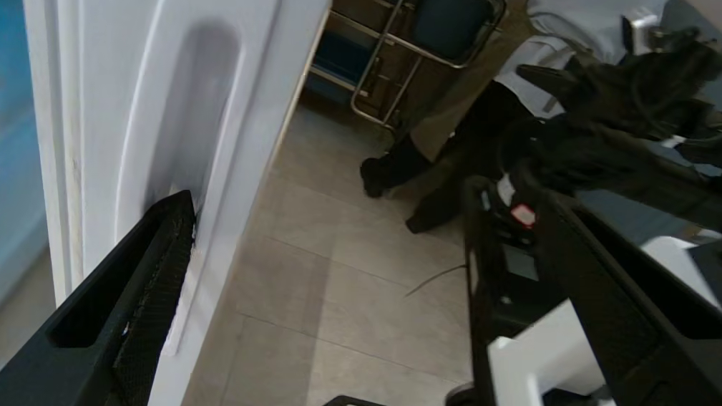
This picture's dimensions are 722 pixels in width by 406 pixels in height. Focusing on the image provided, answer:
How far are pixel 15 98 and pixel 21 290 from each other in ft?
0.578

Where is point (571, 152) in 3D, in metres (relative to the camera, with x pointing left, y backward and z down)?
(-0.314, -0.727, -0.075)

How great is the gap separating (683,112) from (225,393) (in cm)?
121.8

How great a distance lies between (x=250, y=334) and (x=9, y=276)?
1.114 meters

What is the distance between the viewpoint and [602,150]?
70.8cm

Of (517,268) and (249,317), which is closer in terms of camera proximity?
(517,268)

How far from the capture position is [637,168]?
710 millimetres

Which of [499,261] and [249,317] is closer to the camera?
[499,261]

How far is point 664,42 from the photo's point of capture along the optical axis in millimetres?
648

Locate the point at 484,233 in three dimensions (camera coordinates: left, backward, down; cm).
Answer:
(-19.9, -77.7, 5.1)

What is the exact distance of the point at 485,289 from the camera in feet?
2.281

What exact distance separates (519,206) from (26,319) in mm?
673

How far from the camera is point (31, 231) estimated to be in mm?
318

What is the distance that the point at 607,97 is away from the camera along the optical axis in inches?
27.09

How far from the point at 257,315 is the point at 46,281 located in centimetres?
106.0

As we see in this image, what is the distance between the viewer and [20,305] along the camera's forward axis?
0.322 meters

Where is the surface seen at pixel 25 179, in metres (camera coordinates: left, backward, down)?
(0.260, -0.344, -0.019)

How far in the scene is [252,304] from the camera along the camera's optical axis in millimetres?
1371

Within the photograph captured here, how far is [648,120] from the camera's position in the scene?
67.5 centimetres

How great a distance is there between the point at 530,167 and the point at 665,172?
0.182 metres
